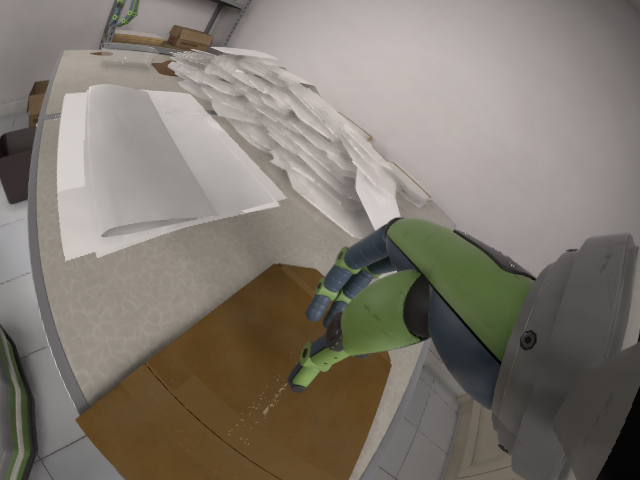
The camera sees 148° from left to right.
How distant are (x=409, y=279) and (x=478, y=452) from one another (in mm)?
1376

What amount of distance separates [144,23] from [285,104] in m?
2.02

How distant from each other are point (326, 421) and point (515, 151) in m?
1.20

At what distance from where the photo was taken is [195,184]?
10.70 inches

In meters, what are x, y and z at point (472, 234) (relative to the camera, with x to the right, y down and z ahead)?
(0.718, -0.026, 1.017)

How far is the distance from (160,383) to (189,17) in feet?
8.20

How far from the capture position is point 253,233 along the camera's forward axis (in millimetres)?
282

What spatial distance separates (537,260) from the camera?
851 millimetres

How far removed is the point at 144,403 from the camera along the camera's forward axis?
10.6 cm

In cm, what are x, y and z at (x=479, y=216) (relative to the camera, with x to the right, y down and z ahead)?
(73.6, -10.8, 97.9)

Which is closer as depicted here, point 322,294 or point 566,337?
point 566,337

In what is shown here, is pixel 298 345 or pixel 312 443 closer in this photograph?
pixel 312 443

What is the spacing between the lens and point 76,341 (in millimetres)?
102

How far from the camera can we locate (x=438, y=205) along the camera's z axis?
1.08m

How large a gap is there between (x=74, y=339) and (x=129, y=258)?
0.09m

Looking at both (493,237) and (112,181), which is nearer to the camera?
(112,181)

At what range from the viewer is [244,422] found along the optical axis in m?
0.14

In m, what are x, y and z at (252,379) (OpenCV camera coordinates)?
(-0.051, 0.106, 0.163)

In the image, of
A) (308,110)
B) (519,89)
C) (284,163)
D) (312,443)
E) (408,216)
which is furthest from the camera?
(519,89)

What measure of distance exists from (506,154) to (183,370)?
49.04 inches

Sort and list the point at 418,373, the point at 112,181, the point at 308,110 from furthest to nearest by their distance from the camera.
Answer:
the point at 308,110 → the point at 418,373 → the point at 112,181

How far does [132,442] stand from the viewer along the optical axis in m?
0.08

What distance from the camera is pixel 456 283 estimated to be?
0.06 m
